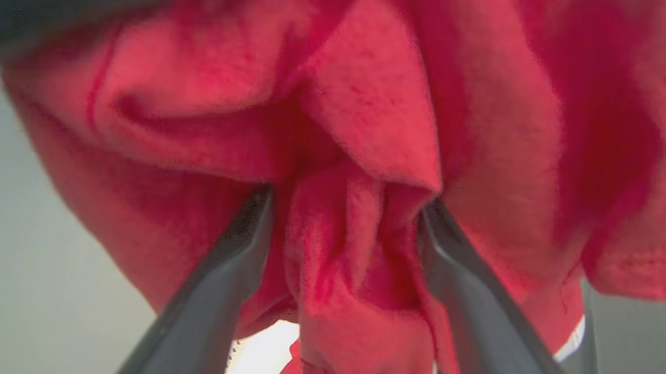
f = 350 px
Is point (626, 363) more than 0.19 m from where the picture was taken?
A. Yes
B. No
-> A.
Does point (71, 363) fall at a range of less than 0.5 m from the camera?
A. Yes
B. No
-> B.
Is the camera more than 0.5 m away from point (105, 323)?
A. Yes
B. No
-> A.
Camera distance of point (89, 308)?
A. 1.347 m
B. 0.669 m
C. 2.710 m
-> B.
Need to know the nearer one: point (91, 357) or point (241, 269).
A. point (91, 357)
B. point (241, 269)
-> B.
Could you estimate how far point (224, 299) is from the camera?
A. 0.185 m
B. 0.072 m
C. 0.115 m
-> B.
